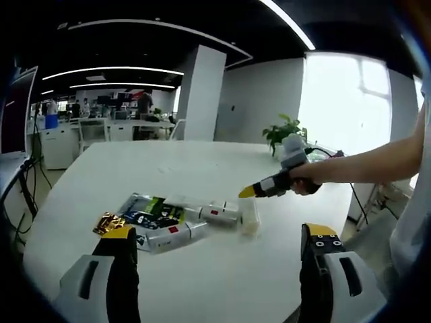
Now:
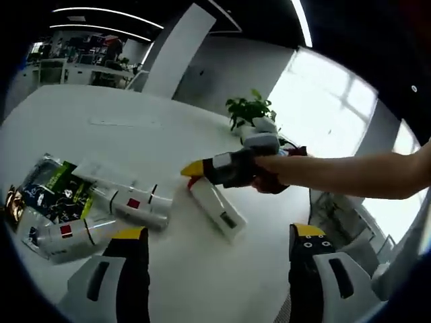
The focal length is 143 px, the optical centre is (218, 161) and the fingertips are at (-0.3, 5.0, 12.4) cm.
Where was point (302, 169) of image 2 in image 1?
[327, 170]
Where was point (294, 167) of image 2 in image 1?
[321, 170]
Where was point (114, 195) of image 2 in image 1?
[201, 209]
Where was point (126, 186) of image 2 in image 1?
[207, 205]
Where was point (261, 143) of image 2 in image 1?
[293, 162]
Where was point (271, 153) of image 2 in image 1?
[301, 164]
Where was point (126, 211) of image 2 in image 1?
[210, 217]
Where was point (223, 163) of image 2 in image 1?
[269, 185]
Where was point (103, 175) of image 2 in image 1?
[190, 201]
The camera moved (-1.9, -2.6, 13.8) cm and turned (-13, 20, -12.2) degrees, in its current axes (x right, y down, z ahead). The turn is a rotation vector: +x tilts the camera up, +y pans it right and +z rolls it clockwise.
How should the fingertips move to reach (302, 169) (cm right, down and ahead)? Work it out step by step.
In image 1: (327, 170)
Lens distortion: too large to triangulate
Estimated depth ≈ 20.3 cm
Right of the camera ≈ 13.6 cm
Down from the camera ≈ 1.3 cm
From the fingertips = (right, down, depth) − fingertips = (13.6, 1.3, 20.3) − (-0.3, 5.0, 12.4) = (13.9, -3.7, 7.9) cm
Between the fingers? no
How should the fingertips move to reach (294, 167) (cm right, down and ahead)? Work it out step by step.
In image 1: (321, 170)
Lens distortion: too large to triangulate
Estimated depth ≈ 20.9 cm
Right of the camera ≈ 12.3 cm
Down from the camera ≈ 1.1 cm
From the fingertips = (right, down, depth) − fingertips = (12.3, 1.1, 20.9) − (-0.3, 5.0, 12.4) = (12.6, -3.9, 8.5) cm
Between the fingers? no
